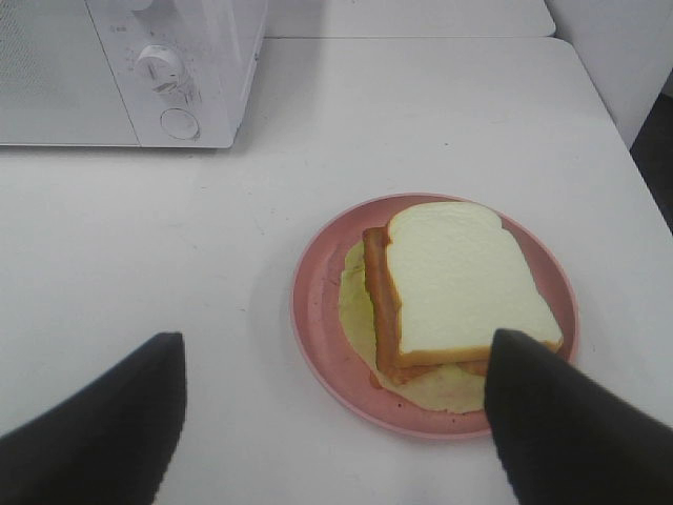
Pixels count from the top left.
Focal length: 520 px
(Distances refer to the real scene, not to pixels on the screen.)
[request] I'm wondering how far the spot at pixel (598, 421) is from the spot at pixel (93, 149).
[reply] Around 56 centimetres.
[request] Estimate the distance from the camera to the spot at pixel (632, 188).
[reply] Around 50 centimetres.
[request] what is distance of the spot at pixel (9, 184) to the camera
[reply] Around 51 centimetres.
